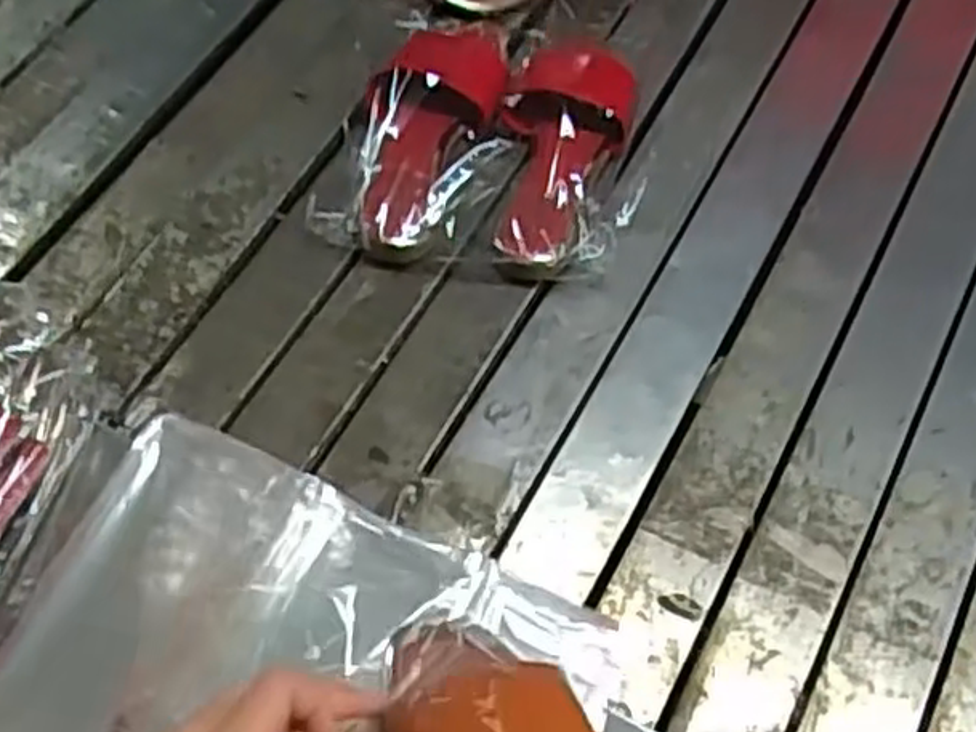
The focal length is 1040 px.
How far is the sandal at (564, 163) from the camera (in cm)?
76.6
